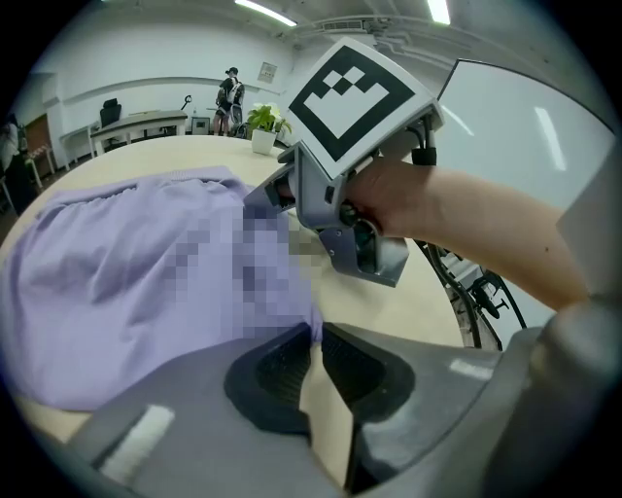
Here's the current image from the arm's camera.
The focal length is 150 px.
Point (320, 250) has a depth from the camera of 18.6 cm.
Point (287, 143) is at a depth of 368.1 cm.
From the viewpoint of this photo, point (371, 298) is 16.3 cm away.
